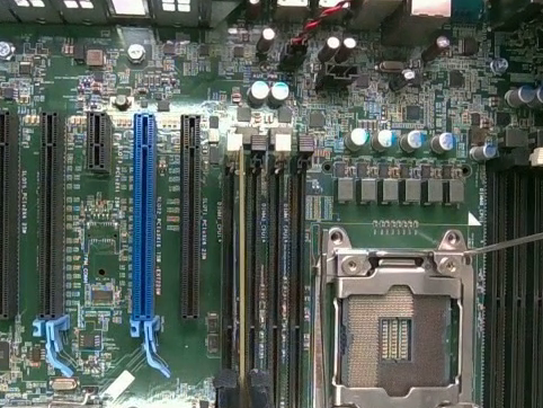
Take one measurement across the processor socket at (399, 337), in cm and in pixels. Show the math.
Actual size: about 7.7 cm
Edges: (312, 335), (472, 339)
Size in pixels = sqrt((472 - 312)^2 + (339 - 335)^2) = 160 px
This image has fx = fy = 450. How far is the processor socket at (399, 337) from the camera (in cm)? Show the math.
Depth = focal length * actual size / size in pixels = 450 * 7.7 / 160 = 21.7 cm
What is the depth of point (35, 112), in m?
0.199
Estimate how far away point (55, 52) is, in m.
0.199
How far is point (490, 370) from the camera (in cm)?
20.4
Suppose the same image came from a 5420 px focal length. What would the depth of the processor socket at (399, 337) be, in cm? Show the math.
Depth = focal length * actual size / size in pixels = 5420 * 7.7 / 160 = 260.8 cm
